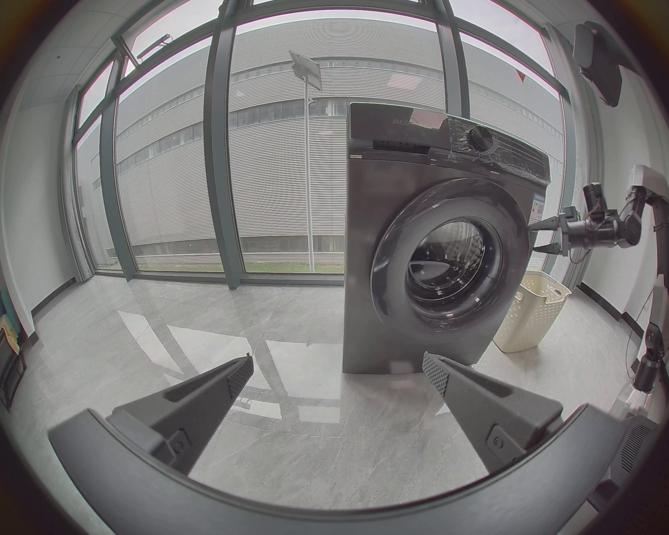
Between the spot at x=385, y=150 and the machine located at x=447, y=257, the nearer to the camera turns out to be the spot at x=385, y=150.
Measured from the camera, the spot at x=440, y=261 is forty-three centimetres away.
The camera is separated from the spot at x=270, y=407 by fifty-one centimetres.
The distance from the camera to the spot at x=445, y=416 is forty-four centimetres.
